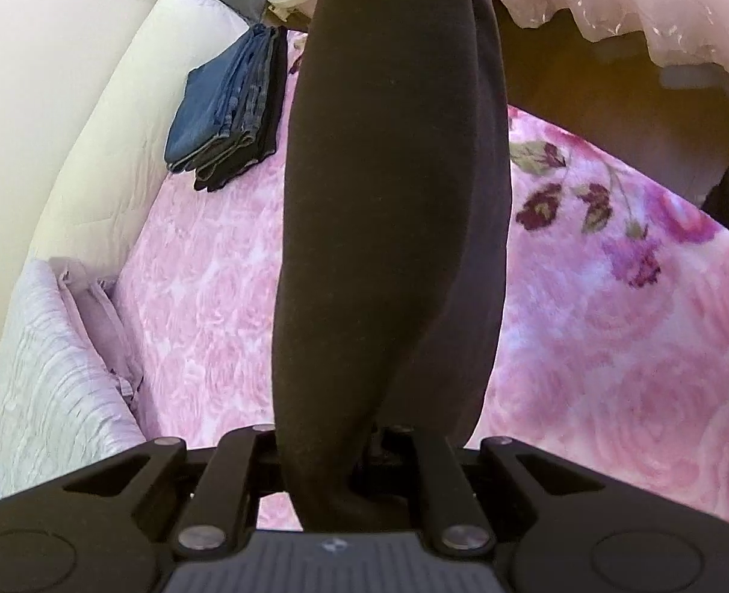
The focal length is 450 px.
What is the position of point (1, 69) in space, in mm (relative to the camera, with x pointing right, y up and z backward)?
(-948, 618, -786)

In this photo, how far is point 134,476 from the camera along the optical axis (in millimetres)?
77

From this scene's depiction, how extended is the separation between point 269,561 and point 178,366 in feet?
2.91

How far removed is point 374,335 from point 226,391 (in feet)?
2.27

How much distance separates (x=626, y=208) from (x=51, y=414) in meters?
1.03

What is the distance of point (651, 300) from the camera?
1.145ft

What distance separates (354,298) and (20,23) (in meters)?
1.32

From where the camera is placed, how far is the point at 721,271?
1.003 ft

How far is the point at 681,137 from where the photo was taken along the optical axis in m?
0.80

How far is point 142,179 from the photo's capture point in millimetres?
1036

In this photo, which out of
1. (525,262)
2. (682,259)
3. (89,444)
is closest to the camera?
(682,259)

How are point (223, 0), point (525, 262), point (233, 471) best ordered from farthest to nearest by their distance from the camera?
point (223, 0), point (525, 262), point (233, 471)

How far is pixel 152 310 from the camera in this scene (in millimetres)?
1001

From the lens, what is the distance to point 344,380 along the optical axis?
0.342ft

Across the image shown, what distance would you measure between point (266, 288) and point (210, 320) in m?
0.17

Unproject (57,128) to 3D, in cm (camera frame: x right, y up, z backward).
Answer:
(-84.6, 47.9, -98.2)

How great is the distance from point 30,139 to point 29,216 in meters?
0.23

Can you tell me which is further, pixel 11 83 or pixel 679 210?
pixel 11 83

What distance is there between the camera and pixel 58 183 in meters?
0.99

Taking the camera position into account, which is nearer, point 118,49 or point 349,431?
point 349,431

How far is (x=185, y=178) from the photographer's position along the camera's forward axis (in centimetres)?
102.7

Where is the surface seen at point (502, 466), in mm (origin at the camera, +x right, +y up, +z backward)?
(29, -35, -87)
